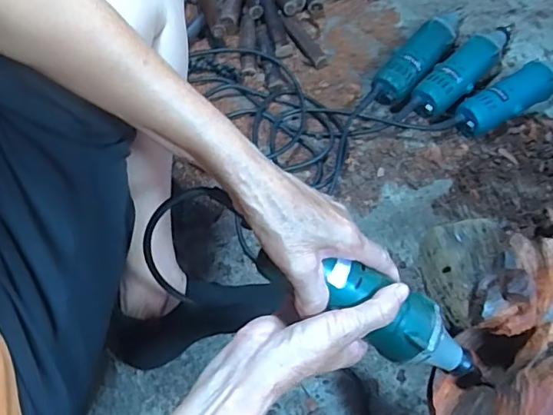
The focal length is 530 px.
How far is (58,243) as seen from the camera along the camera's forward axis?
1.328 ft

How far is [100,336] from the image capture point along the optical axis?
1.560 ft

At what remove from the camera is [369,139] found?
2.423 ft

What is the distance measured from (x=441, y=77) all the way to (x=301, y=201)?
46.9 centimetres

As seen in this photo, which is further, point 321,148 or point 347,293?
point 321,148

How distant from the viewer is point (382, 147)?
734 mm

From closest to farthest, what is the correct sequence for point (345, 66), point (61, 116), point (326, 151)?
point (61, 116) < point (326, 151) < point (345, 66)

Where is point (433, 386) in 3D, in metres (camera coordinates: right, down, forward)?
(0.131, 0.150, 0.443)

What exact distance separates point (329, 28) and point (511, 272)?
54.0 cm

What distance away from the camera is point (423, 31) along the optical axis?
76.6 cm

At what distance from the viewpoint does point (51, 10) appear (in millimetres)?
301

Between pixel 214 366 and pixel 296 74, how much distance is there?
0.53 m

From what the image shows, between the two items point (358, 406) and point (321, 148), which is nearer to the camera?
point (358, 406)

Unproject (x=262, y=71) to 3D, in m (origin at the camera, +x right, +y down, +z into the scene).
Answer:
(-0.021, -0.203, 0.786)

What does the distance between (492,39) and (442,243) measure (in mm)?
394

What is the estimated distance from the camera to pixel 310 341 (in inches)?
14.25

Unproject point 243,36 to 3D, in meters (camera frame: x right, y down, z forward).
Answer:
(-0.051, -0.262, 0.809)

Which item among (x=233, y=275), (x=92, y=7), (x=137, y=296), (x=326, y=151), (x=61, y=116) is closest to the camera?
(x=92, y=7)

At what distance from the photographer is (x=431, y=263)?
57.7 centimetres

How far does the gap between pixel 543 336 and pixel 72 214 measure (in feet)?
1.25

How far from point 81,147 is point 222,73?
0.42 meters

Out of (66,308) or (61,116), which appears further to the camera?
(66,308)

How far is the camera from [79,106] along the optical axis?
0.38 m
